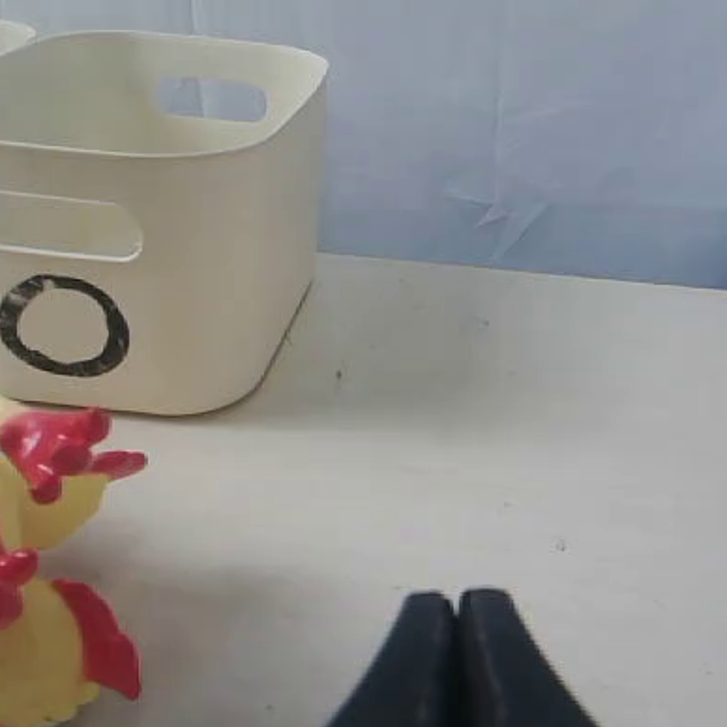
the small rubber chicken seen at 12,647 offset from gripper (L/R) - left 13.8 cm
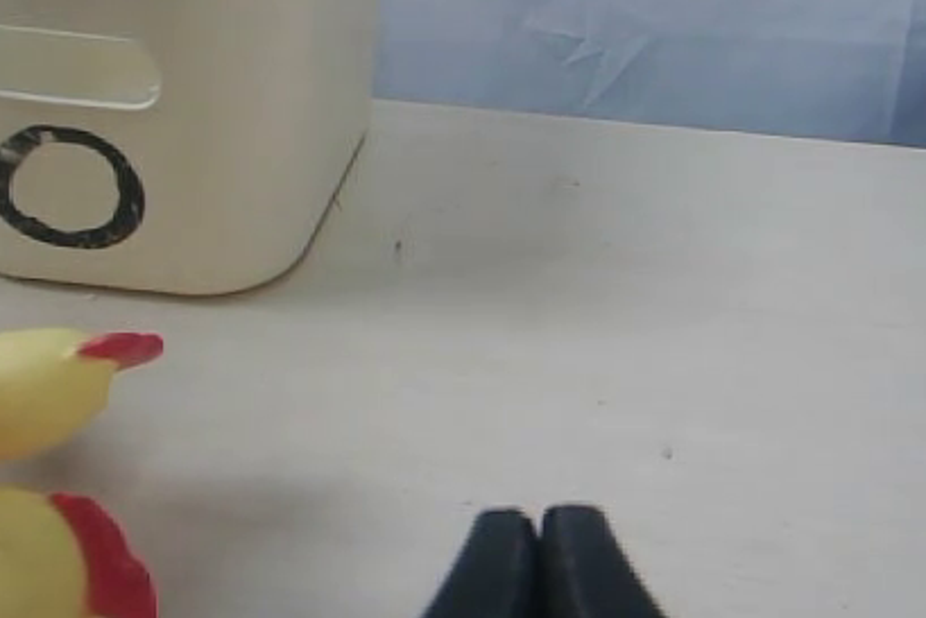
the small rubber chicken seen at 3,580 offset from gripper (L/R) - left 13.8 cm
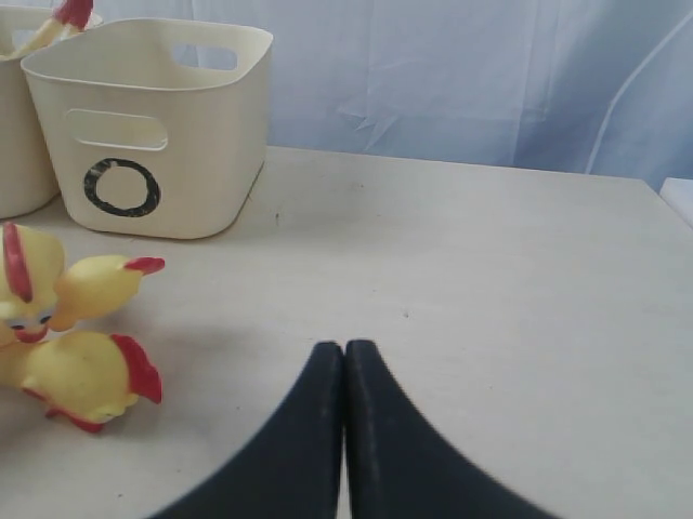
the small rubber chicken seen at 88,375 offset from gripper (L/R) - left 13.8 cm
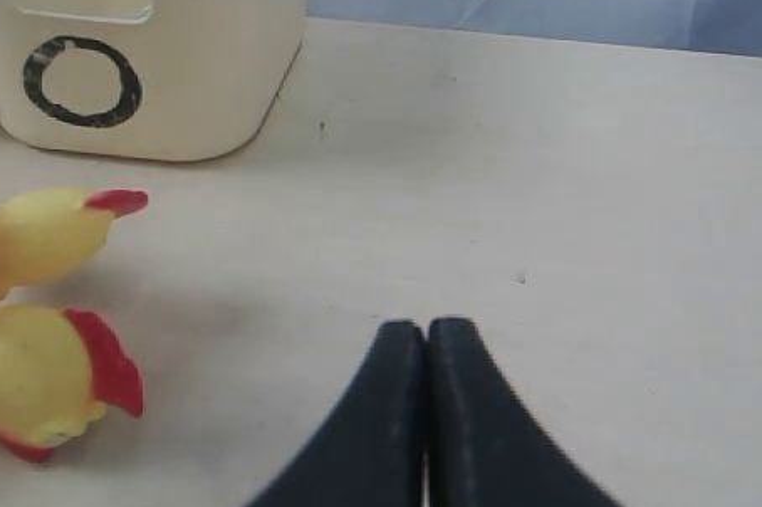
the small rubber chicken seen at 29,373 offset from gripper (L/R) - left 13.8 cm
